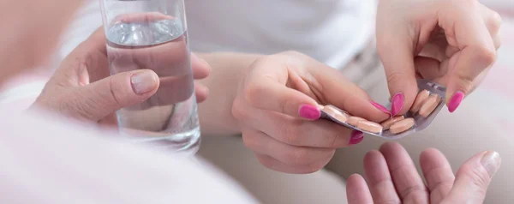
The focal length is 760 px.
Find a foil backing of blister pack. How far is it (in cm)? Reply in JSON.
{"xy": [409, 114], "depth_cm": 54.0}
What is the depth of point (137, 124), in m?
0.581
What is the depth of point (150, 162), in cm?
32.2
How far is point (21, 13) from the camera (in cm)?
47.1
